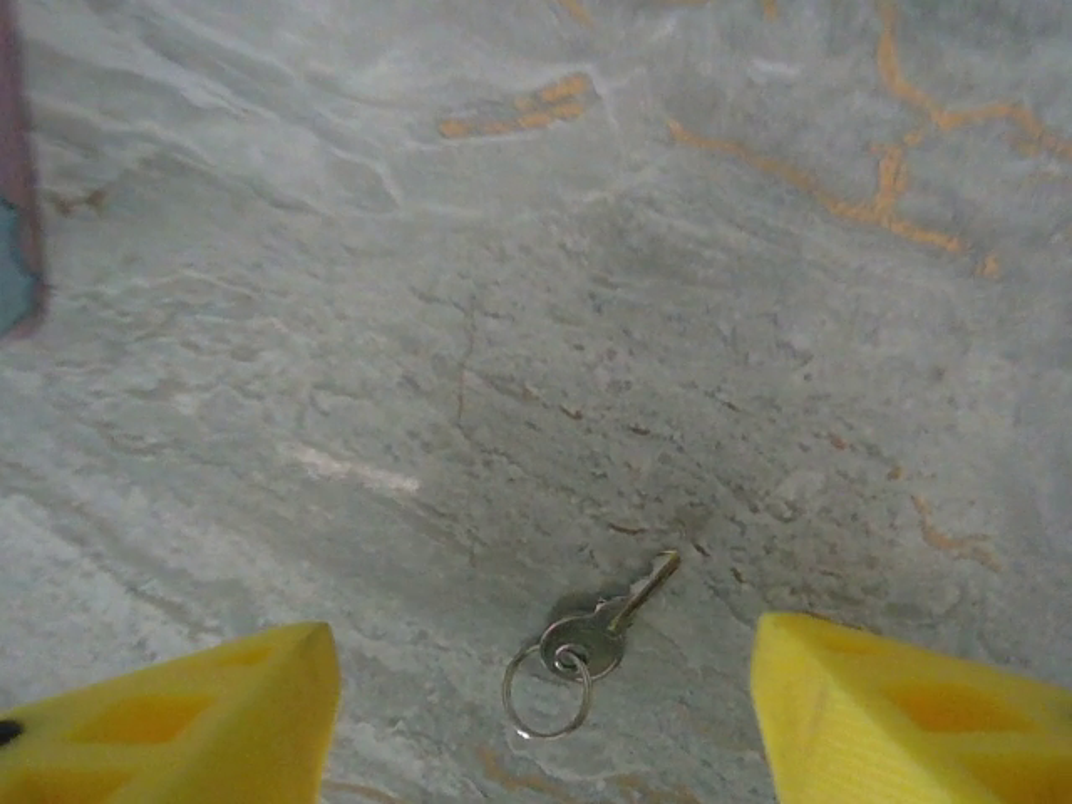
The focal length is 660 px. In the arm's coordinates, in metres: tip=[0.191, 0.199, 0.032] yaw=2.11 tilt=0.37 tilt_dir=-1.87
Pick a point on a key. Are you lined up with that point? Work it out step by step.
Key: pixel (590, 637)
Where the gripper would land: (571, 593)
Error right in the image ≈ 0.003 m
Error up in the image ≈ -0.007 m
Image right, in the arm's axes = (cos(yaw), sin(yaw)) = (cos(2.11), sin(2.11)) = (-0.513, 0.858)
Image up, in the arm's axes = (-sin(yaw), cos(yaw)) = (-0.858, -0.513)
Move = error right × image right + error up × image up = 0.003 × (-0.513, 0.858) + (-0.007) × (-0.858, -0.513) = (0.004, 0.006) m
Target = tip + move = (0.191, 0.199) + (0.004, 0.006) = (0.195, 0.205) m
Length of the move = √(0.004² + 0.006²) = 0.007 m
Lined up (within 0.02 m)? 0.007 < 0.02, so yes
